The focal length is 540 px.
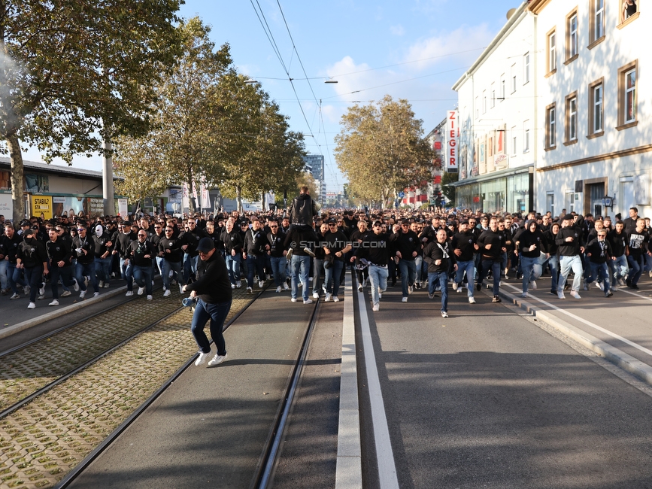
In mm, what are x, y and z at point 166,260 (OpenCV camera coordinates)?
(-3691, 375, 12672)

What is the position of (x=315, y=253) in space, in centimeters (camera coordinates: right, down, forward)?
(-22, 19, 1160)

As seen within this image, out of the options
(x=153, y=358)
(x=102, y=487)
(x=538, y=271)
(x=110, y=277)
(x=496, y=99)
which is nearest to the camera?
(x=102, y=487)

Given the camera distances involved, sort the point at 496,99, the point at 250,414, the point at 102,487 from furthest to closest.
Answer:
the point at 496,99 → the point at 250,414 → the point at 102,487

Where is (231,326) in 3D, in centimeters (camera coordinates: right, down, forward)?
(-157, 137, 913)

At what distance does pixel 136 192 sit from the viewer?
26.2m

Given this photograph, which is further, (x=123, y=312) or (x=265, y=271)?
(x=265, y=271)

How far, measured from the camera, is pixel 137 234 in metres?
13.1

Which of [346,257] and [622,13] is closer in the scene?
[346,257]

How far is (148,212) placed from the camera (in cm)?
4087

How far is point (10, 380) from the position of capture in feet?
21.3

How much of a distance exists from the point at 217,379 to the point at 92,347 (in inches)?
105

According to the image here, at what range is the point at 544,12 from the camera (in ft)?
81.5

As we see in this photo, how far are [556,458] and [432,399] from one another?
1.54 m

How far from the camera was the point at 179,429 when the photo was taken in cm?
484

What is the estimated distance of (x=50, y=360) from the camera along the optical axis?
23.8 ft

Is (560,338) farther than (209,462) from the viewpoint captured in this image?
Yes

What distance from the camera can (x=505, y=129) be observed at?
1220 inches

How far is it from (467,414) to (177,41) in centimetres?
1340

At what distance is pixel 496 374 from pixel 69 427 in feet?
14.9

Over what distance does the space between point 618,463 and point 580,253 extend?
9.67 meters

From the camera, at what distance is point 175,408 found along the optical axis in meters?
5.37

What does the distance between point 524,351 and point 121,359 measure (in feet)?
17.6
